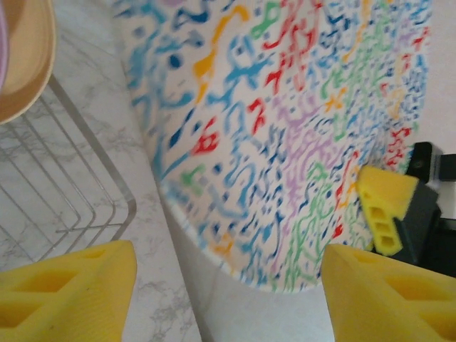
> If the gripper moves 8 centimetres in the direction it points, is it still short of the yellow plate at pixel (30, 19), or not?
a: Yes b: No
a
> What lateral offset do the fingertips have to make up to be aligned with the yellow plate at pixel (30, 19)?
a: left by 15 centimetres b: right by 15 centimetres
a
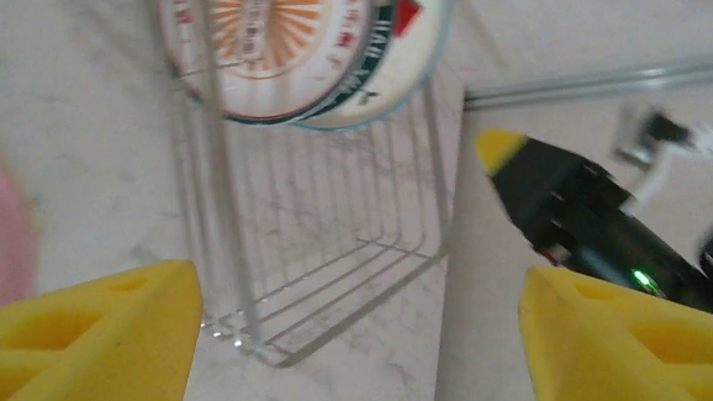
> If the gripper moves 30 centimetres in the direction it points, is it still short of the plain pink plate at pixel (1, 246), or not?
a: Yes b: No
b
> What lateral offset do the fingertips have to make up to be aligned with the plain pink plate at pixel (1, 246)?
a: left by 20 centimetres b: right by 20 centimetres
a
